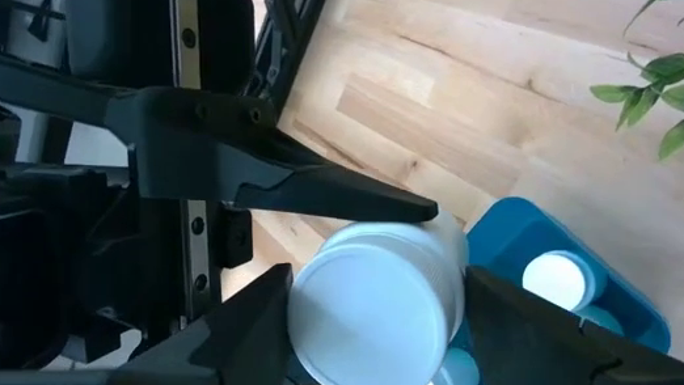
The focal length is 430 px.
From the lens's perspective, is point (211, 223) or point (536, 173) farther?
point (536, 173)

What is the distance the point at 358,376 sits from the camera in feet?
0.31

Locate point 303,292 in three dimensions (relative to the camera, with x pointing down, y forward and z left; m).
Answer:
(0.022, 0.093, 0.009)

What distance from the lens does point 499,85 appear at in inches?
14.08

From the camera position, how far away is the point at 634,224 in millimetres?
289

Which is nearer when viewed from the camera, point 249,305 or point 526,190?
point 249,305

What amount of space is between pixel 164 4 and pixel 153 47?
13 mm

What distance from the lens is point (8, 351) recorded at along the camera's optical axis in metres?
0.11

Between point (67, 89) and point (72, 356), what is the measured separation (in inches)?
3.16

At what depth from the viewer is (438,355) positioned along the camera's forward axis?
0.09m

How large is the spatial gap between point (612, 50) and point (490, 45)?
0.09 meters

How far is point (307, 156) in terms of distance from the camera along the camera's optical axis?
130mm

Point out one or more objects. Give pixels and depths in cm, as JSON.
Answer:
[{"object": "cap", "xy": [311, 322], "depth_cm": 9.3}, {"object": "white pill bottle", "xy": [376, 313], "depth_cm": 9.1}, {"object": "basket", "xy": [509, 221], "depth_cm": 31.9}]

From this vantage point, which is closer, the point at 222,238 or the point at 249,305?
the point at 249,305

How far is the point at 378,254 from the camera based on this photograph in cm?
8.9

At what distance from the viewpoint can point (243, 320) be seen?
7.3cm

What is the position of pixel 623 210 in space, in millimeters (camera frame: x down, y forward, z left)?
(13, 294, -196)

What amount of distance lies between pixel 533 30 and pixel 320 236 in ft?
0.94
